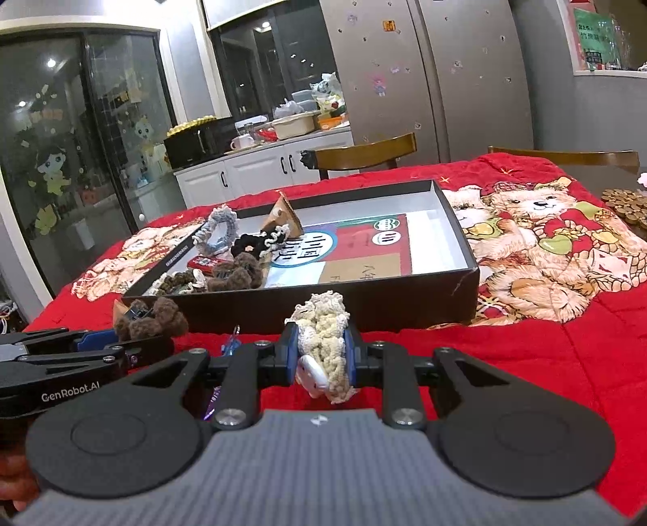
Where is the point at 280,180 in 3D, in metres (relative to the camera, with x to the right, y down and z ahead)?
(-0.260, -0.497, 1.904)

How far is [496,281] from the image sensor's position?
0.707 feet

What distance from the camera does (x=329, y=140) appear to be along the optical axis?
1.728 m

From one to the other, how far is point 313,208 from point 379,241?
125 mm

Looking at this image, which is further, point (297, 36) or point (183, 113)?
point (183, 113)

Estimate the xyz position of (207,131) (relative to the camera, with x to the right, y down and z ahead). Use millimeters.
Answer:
(-776, -867, 1854)

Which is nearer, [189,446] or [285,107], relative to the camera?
[189,446]

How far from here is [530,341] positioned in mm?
153

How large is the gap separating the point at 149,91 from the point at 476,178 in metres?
2.506

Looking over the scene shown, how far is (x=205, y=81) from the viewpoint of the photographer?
203.7cm

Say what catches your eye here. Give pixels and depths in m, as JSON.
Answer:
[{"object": "cream crocheted scrunchie", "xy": [323, 335], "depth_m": 0.134}]

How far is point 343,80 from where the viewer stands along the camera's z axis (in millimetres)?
1222

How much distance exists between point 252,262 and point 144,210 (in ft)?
6.878

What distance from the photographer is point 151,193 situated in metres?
2.019

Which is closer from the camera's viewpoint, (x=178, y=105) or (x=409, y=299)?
(x=409, y=299)

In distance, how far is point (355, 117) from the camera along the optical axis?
4.273 feet

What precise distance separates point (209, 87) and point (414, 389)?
260.1 centimetres

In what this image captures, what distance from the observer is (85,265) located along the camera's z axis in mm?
1406
